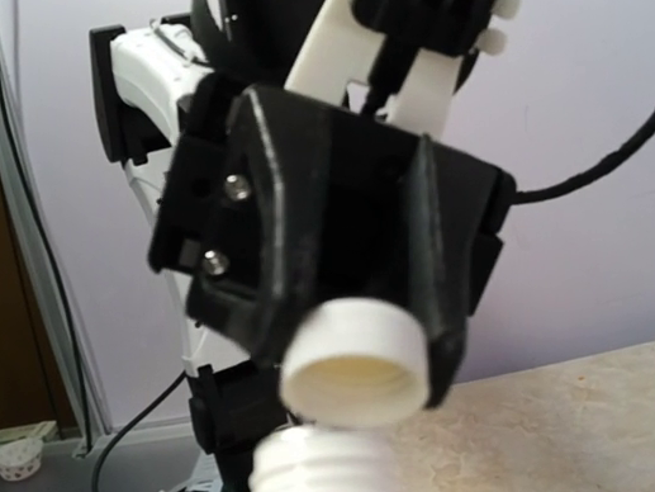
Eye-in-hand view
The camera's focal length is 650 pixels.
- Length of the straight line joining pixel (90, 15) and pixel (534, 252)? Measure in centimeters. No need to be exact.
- 60 cm
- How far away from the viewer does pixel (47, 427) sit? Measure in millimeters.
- 832 mm
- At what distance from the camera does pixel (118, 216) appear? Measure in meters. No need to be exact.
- 0.76 m
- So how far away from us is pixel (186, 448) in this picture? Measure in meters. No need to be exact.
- 0.74 m
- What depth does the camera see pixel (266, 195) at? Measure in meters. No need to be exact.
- 0.14 m
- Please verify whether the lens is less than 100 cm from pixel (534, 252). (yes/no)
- yes
